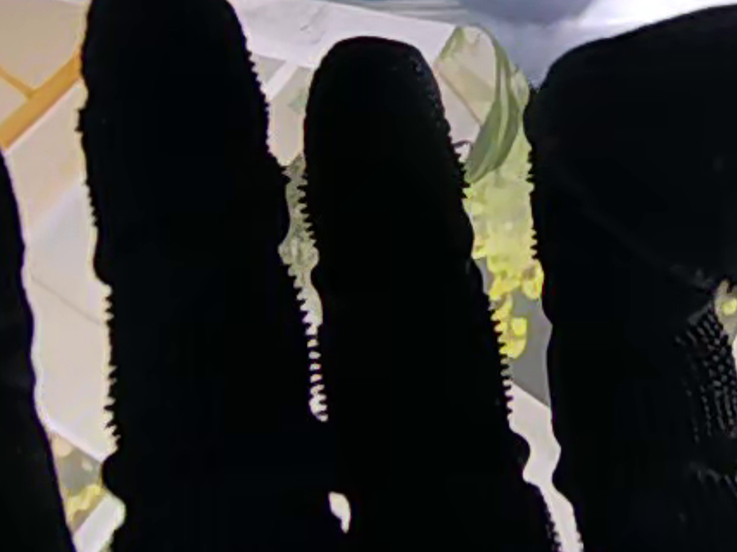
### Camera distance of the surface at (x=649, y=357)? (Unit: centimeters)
Maybe 10.5 cm.

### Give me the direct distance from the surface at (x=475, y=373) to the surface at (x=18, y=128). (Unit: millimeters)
About 396 mm apart.

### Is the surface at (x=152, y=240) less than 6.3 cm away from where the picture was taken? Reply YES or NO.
NO

